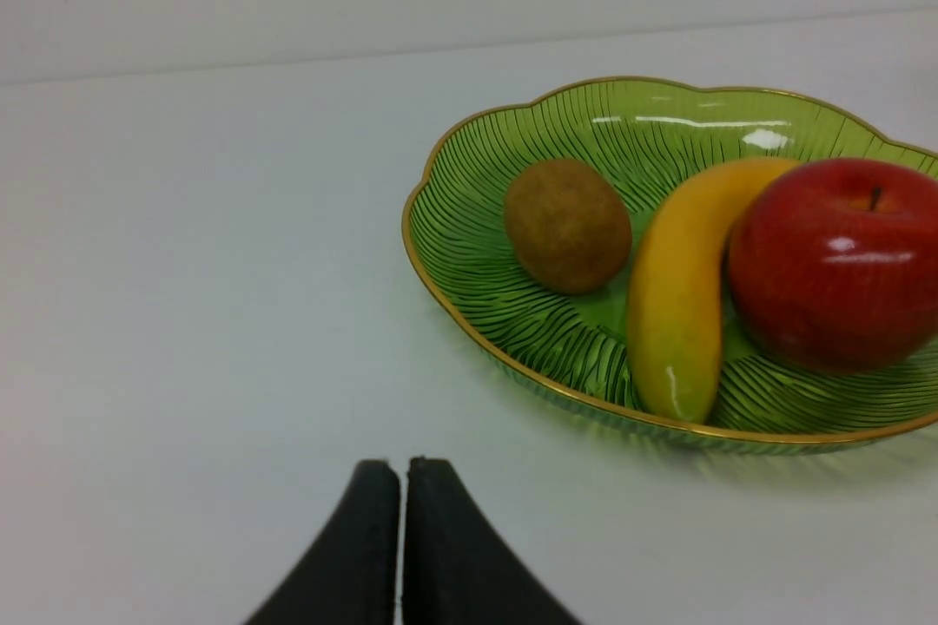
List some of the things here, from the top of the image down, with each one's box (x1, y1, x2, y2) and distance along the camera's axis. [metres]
- green bowl: [402, 77, 938, 454]; 0.420 m
- yellow banana: [626, 157, 799, 424]; 0.293 m
- red apple: [727, 158, 938, 374]; 0.275 m
- brown round fruit: [504, 159, 632, 295]; 0.328 m

